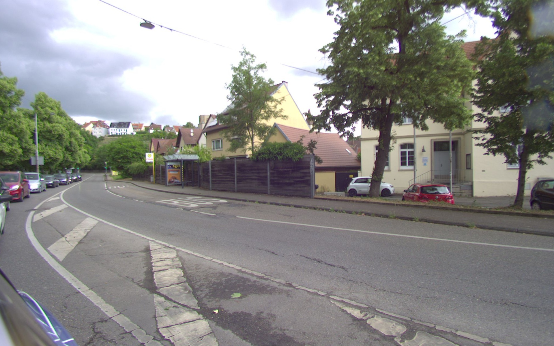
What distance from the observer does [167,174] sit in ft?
87.1

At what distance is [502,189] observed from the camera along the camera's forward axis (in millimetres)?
19297

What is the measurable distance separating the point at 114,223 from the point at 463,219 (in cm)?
993

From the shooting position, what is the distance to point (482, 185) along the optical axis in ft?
64.7

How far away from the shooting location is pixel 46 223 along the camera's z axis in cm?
851

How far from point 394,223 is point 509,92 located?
5481 mm

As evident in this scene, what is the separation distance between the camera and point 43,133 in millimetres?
48834

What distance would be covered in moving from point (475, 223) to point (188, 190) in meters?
17.7

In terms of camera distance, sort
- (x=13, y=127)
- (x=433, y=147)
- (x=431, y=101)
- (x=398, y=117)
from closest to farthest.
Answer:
(x=431, y=101)
(x=398, y=117)
(x=433, y=147)
(x=13, y=127)

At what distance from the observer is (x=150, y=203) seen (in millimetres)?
14911

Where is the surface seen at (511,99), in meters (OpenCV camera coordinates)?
(7.68, -2.27, 9.25)

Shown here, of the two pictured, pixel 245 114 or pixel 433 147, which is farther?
pixel 433 147

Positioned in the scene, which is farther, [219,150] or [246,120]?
[219,150]

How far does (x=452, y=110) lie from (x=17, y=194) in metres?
21.9

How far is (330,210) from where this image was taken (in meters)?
10.4

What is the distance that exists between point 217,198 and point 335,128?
773 cm

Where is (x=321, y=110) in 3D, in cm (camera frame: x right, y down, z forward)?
(273, -334, 1598)

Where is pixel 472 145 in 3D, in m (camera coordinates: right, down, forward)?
(14.03, -1.80, 20.26)

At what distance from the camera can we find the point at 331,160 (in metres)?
31.1

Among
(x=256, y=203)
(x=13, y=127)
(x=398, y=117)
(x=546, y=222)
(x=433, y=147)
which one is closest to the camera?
(x=546, y=222)

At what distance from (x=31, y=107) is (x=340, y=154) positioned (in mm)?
53553

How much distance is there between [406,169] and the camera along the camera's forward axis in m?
23.8

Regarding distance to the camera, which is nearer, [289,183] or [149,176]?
[289,183]
